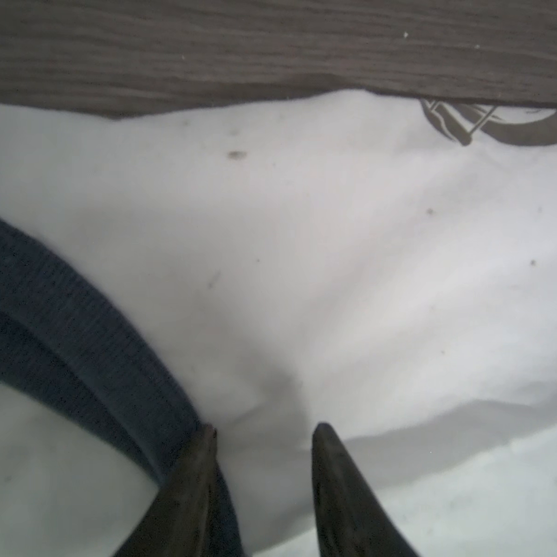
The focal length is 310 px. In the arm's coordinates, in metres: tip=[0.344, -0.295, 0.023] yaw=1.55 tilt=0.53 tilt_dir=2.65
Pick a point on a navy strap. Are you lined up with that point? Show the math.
Navy strap: pixel (13, 285)
Where the gripper would land: (250, 439)
Gap right in the image ≈ -0.065 m
Gap up in the image ≈ 0.047 m
Image right, in the arm's axes = (cos(yaw), sin(yaw)) = (cos(1.55), sin(1.55)) = (0.021, 1.000)
Image up, in the arm's axes = (-sin(yaw), cos(yaw)) = (-1.000, 0.021)
Move = gap right * image right + gap up * image up = -0.065 * (0.021, 1.000) + 0.047 * (-1.000, 0.021) = (-0.048, -0.064) m
New position = tip + move = (0.344, -0.295) + (-0.048, -0.064) = (0.296, -0.359) m
Distance to move = sqrt((-0.048)^2 + (-0.064)^2) = 0.080 m
Lined up (within 0.02 m)? 0.080 >= 0.02, so no
